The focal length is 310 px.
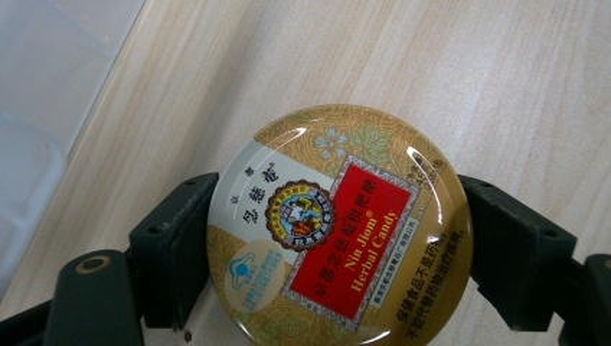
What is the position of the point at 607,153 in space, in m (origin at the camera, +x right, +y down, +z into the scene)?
(0.106, -0.007, 0.109)

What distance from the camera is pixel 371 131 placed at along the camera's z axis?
7.7cm

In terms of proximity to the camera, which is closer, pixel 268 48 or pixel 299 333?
pixel 299 333

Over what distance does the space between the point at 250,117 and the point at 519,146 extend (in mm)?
95

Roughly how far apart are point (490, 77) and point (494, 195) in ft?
0.17

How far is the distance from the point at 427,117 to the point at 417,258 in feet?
0.18

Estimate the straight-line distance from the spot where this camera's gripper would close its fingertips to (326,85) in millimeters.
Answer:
38

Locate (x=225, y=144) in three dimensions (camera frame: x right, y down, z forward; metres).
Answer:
(-0.028, -0.010, 0.108)

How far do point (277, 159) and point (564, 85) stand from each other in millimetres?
109

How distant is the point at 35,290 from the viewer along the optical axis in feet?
0.34

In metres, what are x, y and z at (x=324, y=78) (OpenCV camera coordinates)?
(0.007, -0.033, 0.111)

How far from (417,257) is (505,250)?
0.067ft

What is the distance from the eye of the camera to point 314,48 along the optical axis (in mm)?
111

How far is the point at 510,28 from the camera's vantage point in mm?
113

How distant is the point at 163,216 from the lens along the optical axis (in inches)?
2.85

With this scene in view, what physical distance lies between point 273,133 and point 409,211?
0.04 m

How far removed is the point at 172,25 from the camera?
11.2 centimetres

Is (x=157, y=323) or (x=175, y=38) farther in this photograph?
(x=175, y=38)

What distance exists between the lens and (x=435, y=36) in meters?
0.11

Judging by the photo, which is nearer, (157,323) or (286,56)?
(157,323)

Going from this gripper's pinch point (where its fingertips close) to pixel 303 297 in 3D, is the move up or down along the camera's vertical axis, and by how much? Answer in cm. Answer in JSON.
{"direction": "down", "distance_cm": 2.3}

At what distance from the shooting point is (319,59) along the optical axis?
11.1 centimetres

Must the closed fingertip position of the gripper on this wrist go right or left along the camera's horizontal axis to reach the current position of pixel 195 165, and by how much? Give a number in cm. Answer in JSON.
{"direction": "left", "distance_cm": 4.8}

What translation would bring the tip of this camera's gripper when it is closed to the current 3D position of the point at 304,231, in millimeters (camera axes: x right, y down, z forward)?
(-10, 7, -37)

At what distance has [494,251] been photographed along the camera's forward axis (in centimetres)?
7.7
